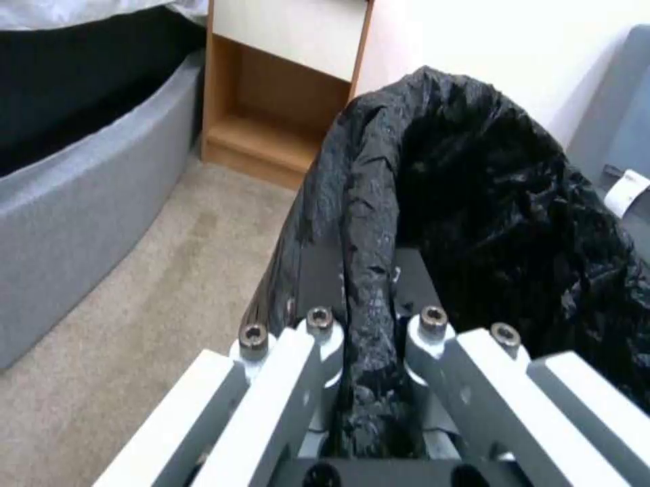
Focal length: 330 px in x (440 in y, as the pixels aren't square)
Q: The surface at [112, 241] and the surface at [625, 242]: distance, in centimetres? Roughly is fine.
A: ~68 cm
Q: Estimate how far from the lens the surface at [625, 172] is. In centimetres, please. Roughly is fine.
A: 90 cm or so.
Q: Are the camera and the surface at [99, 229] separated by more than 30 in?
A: No.
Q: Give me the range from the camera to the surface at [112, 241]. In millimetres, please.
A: Roughly 589 mm.
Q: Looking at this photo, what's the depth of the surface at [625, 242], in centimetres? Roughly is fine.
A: Depth: 19 cm.
